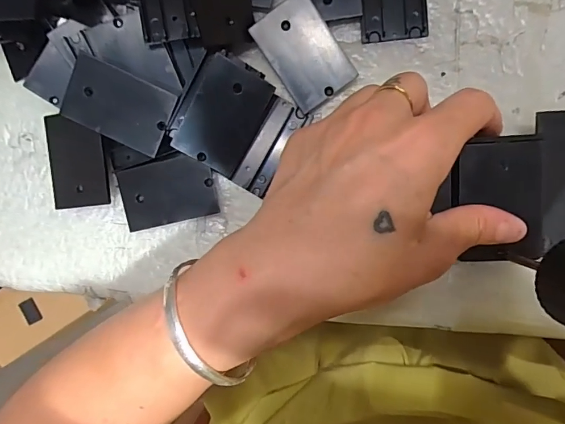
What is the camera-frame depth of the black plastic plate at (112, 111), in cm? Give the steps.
Edge pixels: (68, 82), (165, 128)
True size parallel to the image plane ≈ 5.8 cm
Size in pixels = √((165 − 68)² + (128 − 82)²) = 107 px
Focal length ≈ 400 px
Distance = focal length × true size ÷ size in pixels = 400 × 5.8 ÷ 107 = 21.7 cm
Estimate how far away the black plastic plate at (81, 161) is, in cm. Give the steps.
Edge pixels: (58, 114), (71, 208)
True size parallel to the image plane ≈ 5.5 cm
Size in pixels = √((71 − 58)² + (208 − 114)²) = 95 px
Distance = focal length × true size ÷ size in pixels = 400 × 5.5 ÷ 95 = 23.2 cm
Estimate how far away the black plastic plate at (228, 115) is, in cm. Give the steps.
Edge pixels: (244, 63), (191, 157)
True size parallel to the image plane ≈ 5.9 cm
Size in pixels = √((244 − 191)² + (157 − 63)²) = 108 px
Distance = focal length × true size ÷ size in pixels = 400 × 5.9 ÷ 108 = 21.9 cm
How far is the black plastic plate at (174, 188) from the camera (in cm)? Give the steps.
Edge pixels: (122, 201), (213, 180)
True size parallel to the image plane ≈ 5.4 cm
Size in pixels = √((213 − 122)² + (201 − 180)²) = 93 px
Distance = focal length × true size ÷ size in pixels = 400 × 5.4 ÷ 93 = 23.2 cm
